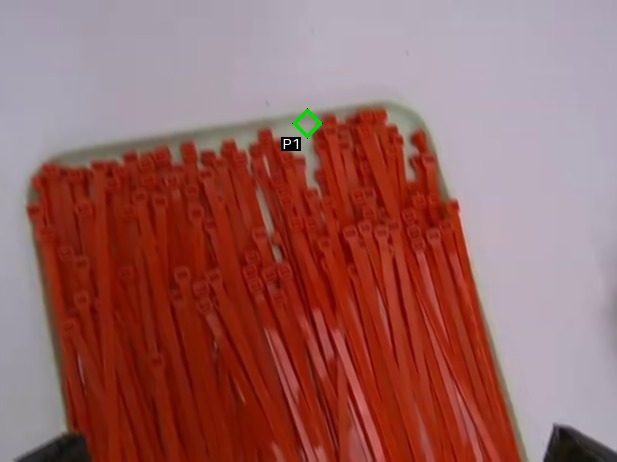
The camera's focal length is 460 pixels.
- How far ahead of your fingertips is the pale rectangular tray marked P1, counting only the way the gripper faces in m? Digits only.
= 0.261
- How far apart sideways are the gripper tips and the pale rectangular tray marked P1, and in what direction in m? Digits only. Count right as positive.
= -0.007
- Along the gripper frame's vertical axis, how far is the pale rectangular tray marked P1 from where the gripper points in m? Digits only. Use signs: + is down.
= -0.035
